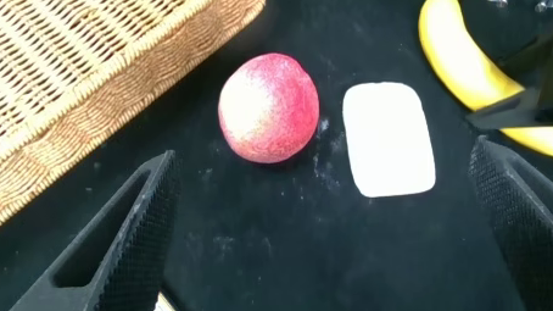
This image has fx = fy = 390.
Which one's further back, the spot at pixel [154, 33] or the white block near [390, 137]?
The white block near [390, 137] is the farther one.
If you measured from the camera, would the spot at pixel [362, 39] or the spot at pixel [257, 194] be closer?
the spot at pixel [257, 194]
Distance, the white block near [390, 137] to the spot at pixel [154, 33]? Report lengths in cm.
Just about 17.8 cm.
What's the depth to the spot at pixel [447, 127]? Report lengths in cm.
It's roughly 31.7 cm from the lens.
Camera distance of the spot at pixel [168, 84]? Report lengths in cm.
Roughly 30.2 cm from the viewpoint.
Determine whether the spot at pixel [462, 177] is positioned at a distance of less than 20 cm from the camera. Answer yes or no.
No.
